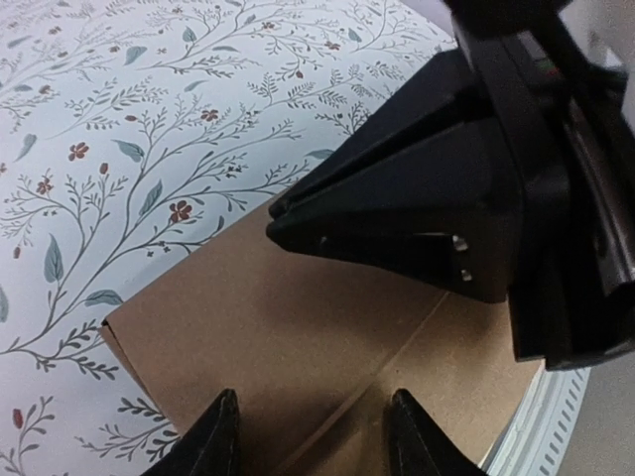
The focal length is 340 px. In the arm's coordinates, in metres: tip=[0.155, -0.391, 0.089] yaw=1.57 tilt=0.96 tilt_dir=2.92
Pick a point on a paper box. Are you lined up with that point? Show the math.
Paper box: pixel (288, 327)
Going straight down, the gripper lands at: (306, 407)
Offset right in the picture ≈ -0.005 m
Offset up in the picture ≈ 0.029 m
Picture right, in the arm's axes = (cos(yaw), sin(yaw)) = (cos(1.57), sin(1.57)) = (0.001, 1.000)
Picture up, in the arm's axes = (-sin(yaw), cos(yaw)) = (-1.000, 0.001)
Move = offset right · picture right + offset up · picture up = -0.005 · (0.001, 1.000) + 0.029 · (-1.000, 0.001) = (-0.029, -0.005) m
Goal = tip + move = (0.155, -0.391) + (-0.029, -0.005) = (0.126, -0.396) m
Length of the move = √((-0.029)² + (-0.005)²) = 0.029 m
Lined up (within 0.02 m)? 0.029 ≥ 0.02, so no
